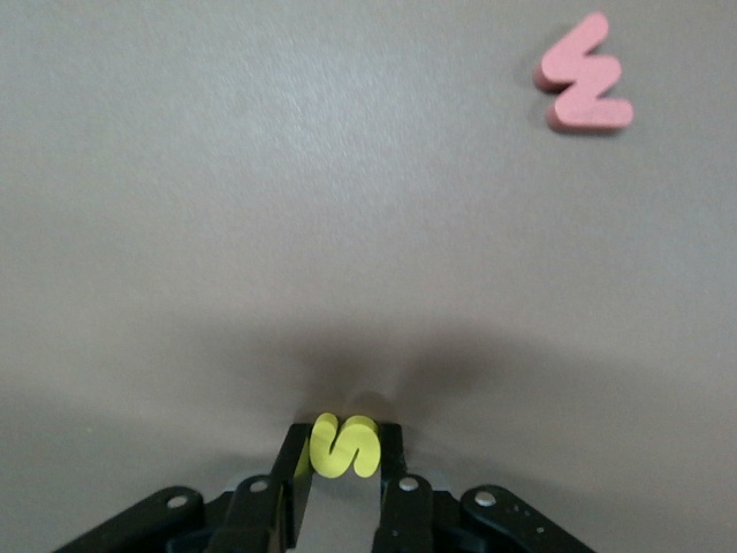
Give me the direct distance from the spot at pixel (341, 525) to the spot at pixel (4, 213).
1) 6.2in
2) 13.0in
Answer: 1) 6.2in
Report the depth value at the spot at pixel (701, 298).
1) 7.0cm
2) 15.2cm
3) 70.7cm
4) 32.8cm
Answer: 2) 15.2cm
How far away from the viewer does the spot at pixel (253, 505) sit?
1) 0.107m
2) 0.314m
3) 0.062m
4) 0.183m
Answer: 1) 0.107m
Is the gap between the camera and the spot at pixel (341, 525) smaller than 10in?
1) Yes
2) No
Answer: 1) Yes
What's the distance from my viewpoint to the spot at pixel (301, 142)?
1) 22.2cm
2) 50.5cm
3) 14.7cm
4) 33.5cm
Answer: 3) 14.7cm
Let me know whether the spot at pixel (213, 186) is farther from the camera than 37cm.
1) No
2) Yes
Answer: 1) No
